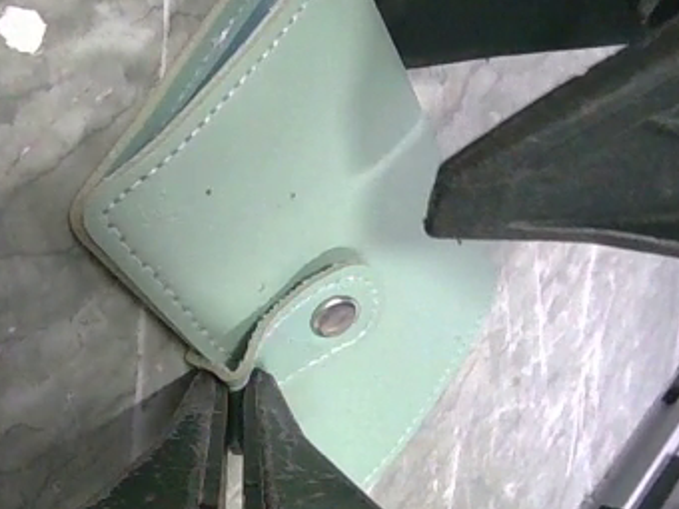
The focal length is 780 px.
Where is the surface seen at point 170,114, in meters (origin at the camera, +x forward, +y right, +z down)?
(0.130, -0.028, -0.023)

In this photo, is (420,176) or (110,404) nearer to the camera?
(110,404)

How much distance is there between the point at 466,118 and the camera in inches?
8.66

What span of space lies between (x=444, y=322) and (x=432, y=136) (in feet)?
0.14

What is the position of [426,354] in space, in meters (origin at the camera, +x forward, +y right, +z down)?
(0.179, 0.019, 0.023)

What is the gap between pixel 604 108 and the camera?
0.12m

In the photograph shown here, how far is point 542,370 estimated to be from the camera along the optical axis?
0.934ft

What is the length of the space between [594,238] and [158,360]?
0.258 feet

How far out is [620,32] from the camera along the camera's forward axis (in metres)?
0.19

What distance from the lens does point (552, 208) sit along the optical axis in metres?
0.13

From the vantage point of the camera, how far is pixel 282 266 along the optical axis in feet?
0.46

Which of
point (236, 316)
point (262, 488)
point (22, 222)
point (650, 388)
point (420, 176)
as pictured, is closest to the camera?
point (262, 488)

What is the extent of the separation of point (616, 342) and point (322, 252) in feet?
0.78

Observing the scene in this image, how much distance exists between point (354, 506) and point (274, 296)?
0.06 m

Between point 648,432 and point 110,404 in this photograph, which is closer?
point 110,404

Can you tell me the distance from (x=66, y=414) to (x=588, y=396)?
251mm

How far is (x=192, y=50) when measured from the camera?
0.448 feet

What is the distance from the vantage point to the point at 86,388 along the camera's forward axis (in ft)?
0.42

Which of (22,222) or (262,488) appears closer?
(262,488)

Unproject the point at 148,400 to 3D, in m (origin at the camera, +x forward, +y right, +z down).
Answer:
(0.138, -0.035, 0.027)

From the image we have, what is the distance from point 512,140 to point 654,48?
0.90 inches

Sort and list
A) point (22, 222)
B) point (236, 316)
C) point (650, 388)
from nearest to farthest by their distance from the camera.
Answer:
1. point (22, 222)
2. point (236, 316)
3. point (650, 388)

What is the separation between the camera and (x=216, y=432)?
0.370 ft
